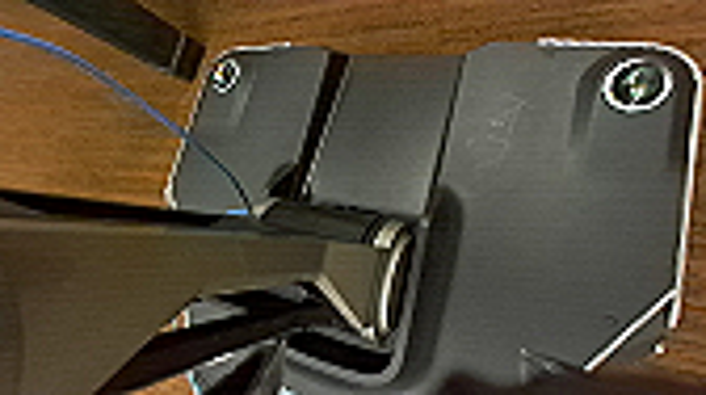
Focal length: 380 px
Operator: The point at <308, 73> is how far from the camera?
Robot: Approximately 54.7 centimeters.
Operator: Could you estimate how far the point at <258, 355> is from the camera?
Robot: Approximately 11.7 centimeters.
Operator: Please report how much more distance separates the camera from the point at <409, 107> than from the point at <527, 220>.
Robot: Approximately 12.3 centimeters.
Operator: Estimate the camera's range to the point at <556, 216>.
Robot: Approximately 38.4 centimeters.
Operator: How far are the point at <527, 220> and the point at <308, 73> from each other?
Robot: Approximately 35.3 centimeters.
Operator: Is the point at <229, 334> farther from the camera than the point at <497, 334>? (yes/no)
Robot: No.
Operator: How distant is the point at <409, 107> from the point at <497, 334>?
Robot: Approximately 30.0 centimeters.
